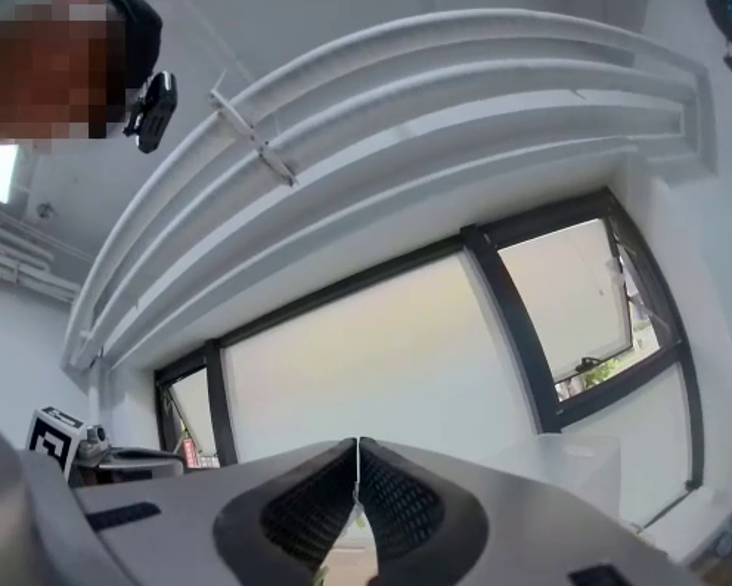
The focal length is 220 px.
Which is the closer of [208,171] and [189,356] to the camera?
[208,171]

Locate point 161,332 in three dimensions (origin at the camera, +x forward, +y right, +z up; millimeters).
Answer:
(1109, -1311, -208)

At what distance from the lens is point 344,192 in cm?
90.7

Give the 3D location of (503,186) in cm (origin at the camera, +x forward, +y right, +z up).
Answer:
(77.2, 52.9, 42.6)

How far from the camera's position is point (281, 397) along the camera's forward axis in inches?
41.69

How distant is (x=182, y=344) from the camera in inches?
46.32

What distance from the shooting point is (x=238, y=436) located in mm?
1062

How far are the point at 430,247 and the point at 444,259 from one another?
93 mm

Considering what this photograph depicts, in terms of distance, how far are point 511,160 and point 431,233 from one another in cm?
43.7

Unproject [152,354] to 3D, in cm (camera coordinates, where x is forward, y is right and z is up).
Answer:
(115.8, -150.2, -37.8)

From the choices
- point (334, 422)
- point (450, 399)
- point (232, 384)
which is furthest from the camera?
point (232, 384)

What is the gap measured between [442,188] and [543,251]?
623 millimetres

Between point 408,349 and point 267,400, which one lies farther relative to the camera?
point 267,400

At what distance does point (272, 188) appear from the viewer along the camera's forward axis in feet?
2.53

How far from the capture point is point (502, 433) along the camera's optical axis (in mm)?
710

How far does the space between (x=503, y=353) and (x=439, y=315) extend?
0.32 metres

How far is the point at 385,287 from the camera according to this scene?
1080mm

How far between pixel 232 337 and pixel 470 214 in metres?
1.44

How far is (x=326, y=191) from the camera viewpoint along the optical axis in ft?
2.89

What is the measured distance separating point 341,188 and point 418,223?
1.112 ft

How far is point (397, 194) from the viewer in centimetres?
82.8

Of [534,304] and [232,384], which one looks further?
[232,384]

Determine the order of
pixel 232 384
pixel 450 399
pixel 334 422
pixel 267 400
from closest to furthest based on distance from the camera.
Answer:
pixel 450 399
pixel 334 422
pixel 267 400
pixel 232 384
